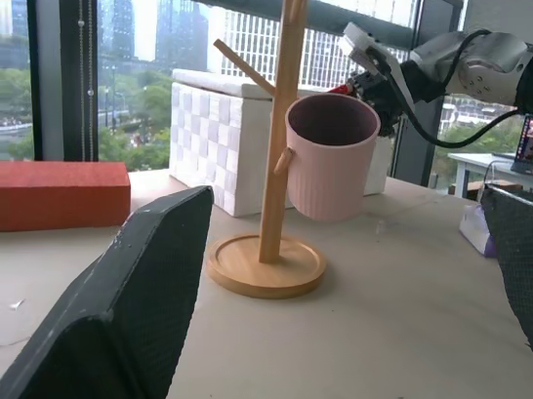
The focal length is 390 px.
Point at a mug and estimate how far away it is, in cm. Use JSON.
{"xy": [335, 151], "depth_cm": 32.1}
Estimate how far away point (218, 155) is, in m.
0.57
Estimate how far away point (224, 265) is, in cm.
39.8
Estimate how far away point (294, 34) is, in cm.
34.5
